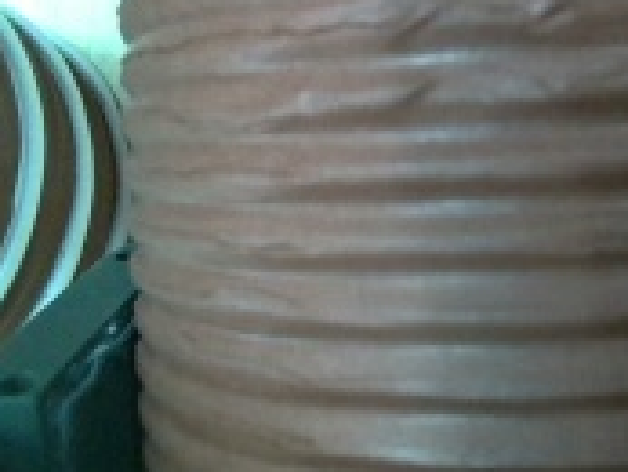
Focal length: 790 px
In this image, the depth of point x=96, y=412 is roughly 0.070 m.
From the camera's viewpoint, the closer of point x=99, y=404 and point x=575, y=237 is point x=575, y=237.
Along the camera's viewing axis, point x=205, y=437 is 0.063 m out.
Measured from the camera, point x=27, y=88 is 0.146 m away.
The depth of point x=78, y=67 is 0.171 m.
Point x=78, y=67 lies at a distance from point x=121, y=354 of about 0.110 m.
In camera coordinates, point x=121, y=354 has a depth of 0.075 m.
Taking depth into account, point x=205, y=437 and point x=99, y=404 are 0.012 m apart.
